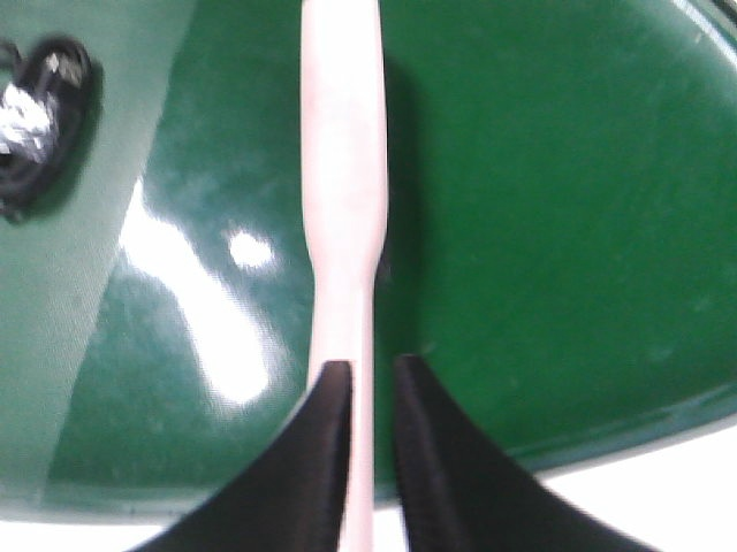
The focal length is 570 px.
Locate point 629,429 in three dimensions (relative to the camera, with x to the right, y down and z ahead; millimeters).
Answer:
(118, 80, 262)

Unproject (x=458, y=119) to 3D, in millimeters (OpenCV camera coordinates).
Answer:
(49, -77, 318)

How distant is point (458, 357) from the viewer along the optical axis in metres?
0.28

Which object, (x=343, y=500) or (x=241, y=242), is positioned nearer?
(x=343, y=500)

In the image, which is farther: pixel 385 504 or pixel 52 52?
pixel 52 52

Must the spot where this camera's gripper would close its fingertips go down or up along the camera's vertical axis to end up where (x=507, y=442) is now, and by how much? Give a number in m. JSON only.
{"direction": "down", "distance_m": 0.057}

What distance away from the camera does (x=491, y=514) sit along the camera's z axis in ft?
0.21

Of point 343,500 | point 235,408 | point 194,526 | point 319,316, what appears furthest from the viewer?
point 235,408

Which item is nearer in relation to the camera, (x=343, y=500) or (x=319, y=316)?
(x=343, y=500)

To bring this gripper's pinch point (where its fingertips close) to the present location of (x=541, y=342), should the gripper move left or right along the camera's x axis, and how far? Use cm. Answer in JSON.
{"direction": "right", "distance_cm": 8.3}

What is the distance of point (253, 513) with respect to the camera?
2.58 inches

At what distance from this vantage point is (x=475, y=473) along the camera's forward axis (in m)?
0.07

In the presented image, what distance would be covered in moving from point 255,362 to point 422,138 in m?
0.15

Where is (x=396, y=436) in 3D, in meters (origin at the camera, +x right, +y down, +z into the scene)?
(0.005, 0.036, 0.112)

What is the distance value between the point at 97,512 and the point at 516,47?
1.058ft

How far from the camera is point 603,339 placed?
0.908ft

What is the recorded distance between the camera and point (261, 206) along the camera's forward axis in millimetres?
305

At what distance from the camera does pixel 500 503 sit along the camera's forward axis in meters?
0.07

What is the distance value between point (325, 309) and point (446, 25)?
204 millimetres

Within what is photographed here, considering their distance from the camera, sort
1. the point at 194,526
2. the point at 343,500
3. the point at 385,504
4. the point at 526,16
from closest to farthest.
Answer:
the point at 194,526, the point at 343,500, the point at 385,504, the point at 526,16

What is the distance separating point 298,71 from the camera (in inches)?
13.13

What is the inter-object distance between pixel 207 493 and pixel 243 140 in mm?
183

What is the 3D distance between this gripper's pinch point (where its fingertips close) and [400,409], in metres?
0.02

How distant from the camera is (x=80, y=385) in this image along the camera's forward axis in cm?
27.8

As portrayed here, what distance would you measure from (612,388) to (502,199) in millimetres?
107

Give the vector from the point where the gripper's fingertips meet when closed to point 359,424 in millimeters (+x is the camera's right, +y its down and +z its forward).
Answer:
(-4, 29, 76)

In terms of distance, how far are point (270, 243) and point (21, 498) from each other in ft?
0.54
